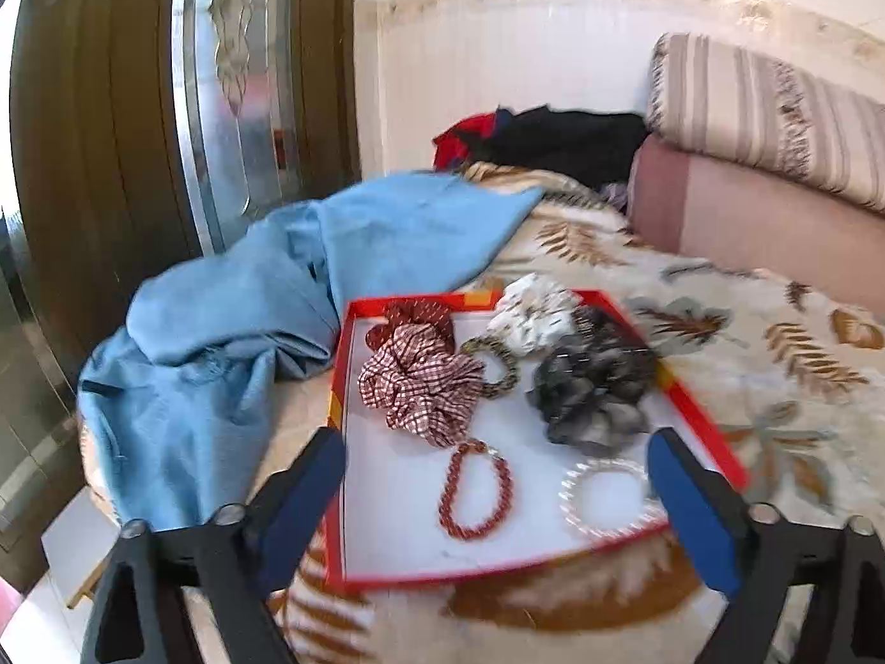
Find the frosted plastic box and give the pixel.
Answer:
No frosted plastic box in this image
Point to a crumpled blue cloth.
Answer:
<245, 328>
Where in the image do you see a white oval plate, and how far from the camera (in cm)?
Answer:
No white oval plate visible
